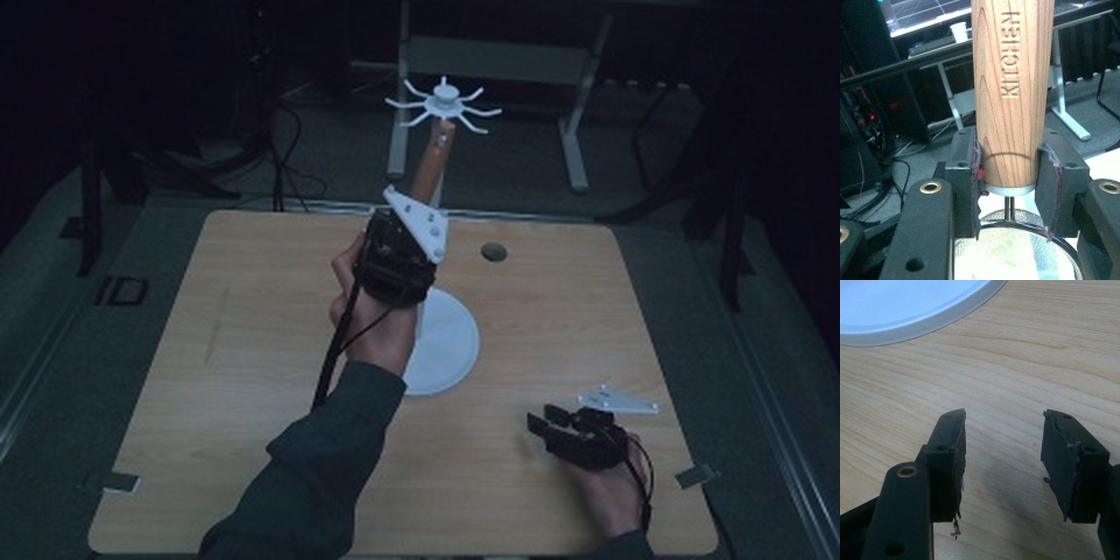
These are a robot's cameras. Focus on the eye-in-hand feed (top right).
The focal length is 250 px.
### So how far away from us is point <878, 132> in this picture? Give it in feet. Roughly is fine. Format: JSON
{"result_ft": 6}

### Estimate how far the post near <1013, 88> lies from point <1077, 41> in the physical scene. Give it in feet. Roughly is fine. Format: JSON
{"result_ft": 8}

### Point <890, 120> — depth? Give it in feet. Roughly is fine. Format: JSON
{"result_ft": 7}

### Is it the case that point <928, 43> is closer to the camera than the post near <1013, 88>? Format: JSON
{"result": false}

### how far is it the thin metal rod near <1009, 206> to point <956, 100>
Give it in feet. Roughly is fine. Format: JSON
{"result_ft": 5}

